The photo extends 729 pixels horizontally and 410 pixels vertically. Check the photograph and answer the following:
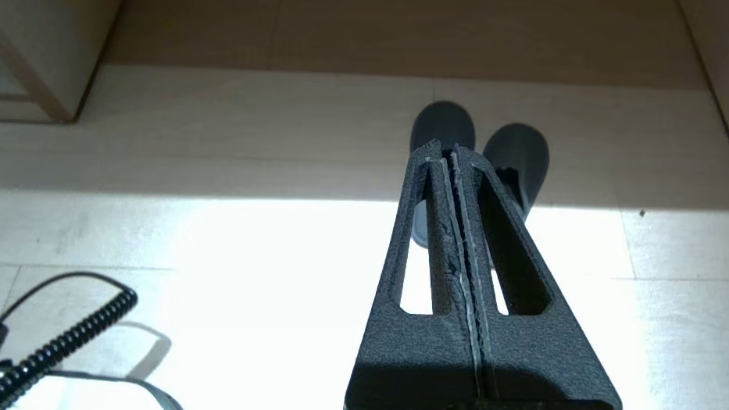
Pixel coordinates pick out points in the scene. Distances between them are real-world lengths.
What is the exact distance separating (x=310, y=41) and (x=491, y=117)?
0.375 metres

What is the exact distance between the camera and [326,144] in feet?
2.836

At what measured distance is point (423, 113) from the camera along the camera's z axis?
2.898 ft

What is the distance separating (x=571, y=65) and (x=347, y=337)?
2.167 ft

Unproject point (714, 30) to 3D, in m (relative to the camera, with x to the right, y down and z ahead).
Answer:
(0.677, -0.338, 0.896)

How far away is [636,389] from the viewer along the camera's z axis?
2.248ft

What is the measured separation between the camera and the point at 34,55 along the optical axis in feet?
2.505

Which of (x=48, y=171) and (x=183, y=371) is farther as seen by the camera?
(x=48, y=171)

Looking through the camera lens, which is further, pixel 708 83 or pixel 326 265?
pixel 708 83

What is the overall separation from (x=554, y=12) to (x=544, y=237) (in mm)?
509

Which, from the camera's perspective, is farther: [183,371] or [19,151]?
[19,151]

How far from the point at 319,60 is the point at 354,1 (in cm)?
17.0

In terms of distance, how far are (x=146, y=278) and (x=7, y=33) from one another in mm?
382

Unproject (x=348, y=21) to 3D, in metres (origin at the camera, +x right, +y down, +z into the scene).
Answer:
(-0.030, -0.364, 0.985)

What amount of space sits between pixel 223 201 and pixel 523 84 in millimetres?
574

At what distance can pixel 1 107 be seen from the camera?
84.7 centimetres

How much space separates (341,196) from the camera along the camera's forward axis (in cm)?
82.2

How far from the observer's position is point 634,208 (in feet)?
2.638

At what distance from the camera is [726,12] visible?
86.6cm

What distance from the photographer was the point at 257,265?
0.774 m

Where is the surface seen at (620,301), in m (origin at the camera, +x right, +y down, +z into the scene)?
(0.387, 0.147, 0.739)
